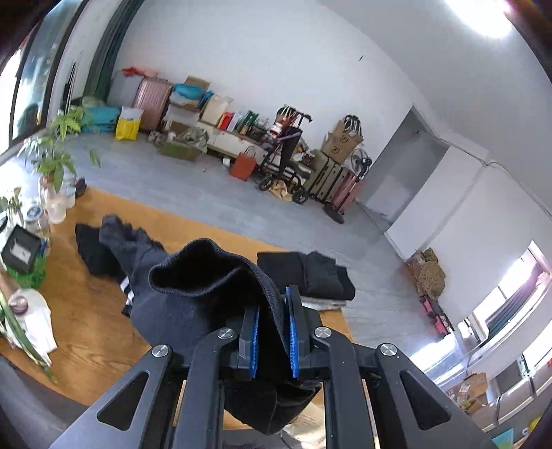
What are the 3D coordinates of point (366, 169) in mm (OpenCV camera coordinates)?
(1313, -967, 2714)

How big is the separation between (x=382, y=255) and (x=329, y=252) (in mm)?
1414

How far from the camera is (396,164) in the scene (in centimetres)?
374.0

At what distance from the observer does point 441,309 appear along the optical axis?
247.4 centimetres

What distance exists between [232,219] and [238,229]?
0.392 feet

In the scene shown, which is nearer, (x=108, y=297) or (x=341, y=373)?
(x=341, y=373)

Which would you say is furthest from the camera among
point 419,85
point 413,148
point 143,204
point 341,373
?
point 413,148

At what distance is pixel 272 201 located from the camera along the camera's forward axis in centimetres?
230.7

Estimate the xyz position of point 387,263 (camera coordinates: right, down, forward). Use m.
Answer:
(1.686, 0.392, 2.829)

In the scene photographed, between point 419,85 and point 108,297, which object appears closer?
point 108,297

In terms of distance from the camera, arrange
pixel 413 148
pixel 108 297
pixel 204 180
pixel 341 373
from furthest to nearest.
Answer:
pixel 413 148 > pixel 204 180 > pixel 108 297 > pixel 341 373

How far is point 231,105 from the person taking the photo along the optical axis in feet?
7.295

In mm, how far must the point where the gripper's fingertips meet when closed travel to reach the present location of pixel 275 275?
554

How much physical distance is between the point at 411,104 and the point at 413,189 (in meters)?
1.914

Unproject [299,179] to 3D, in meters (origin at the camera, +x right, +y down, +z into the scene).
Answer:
(0.318, -0.709, 2.537)

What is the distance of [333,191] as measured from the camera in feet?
9.955

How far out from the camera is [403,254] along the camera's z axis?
3.422 meters

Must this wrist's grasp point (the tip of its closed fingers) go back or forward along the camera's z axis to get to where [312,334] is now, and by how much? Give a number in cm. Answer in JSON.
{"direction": "back", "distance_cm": 5.3}

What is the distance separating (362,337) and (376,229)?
2966mm

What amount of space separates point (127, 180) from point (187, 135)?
0.854 metres

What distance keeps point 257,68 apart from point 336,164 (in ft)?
5.556

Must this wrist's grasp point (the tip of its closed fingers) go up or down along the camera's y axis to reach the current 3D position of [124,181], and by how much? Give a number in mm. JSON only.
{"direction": "up", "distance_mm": 469}

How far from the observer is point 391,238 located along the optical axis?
374.2 cm

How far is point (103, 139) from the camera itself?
1.515m

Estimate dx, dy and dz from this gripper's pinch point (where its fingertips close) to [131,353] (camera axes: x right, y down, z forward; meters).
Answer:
(-0.302, 0.212, 0.197)

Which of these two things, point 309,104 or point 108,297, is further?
point 309,104

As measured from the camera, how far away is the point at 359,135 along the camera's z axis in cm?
257.5
